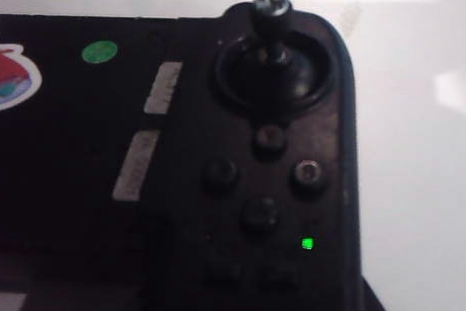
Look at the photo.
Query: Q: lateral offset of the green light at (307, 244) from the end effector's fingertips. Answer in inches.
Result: 0.4 inches right.
